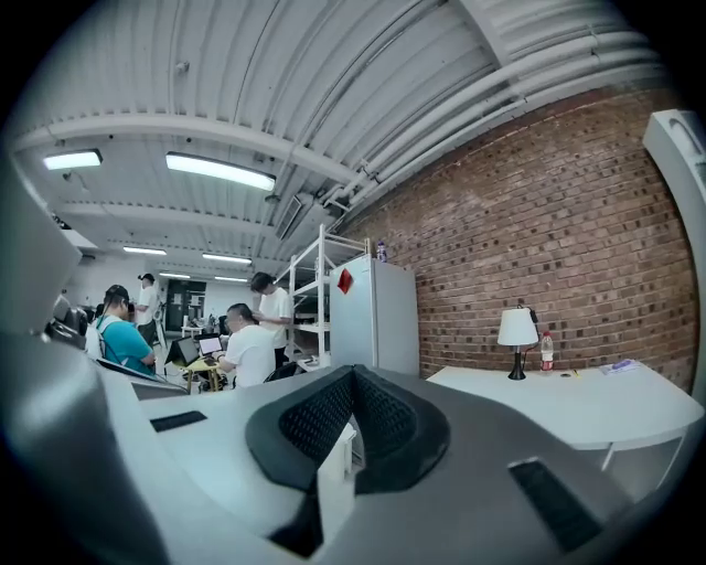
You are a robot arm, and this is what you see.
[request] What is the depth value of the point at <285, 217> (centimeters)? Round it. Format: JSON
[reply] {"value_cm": 238}
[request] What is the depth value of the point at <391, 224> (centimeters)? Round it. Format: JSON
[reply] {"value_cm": 171}
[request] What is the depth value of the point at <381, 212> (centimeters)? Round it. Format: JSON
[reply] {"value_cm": 185}
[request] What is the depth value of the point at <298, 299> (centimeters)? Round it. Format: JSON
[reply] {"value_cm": 229}
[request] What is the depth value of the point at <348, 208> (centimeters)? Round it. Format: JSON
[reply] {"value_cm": 203}
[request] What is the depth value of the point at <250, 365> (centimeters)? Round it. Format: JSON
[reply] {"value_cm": 103}
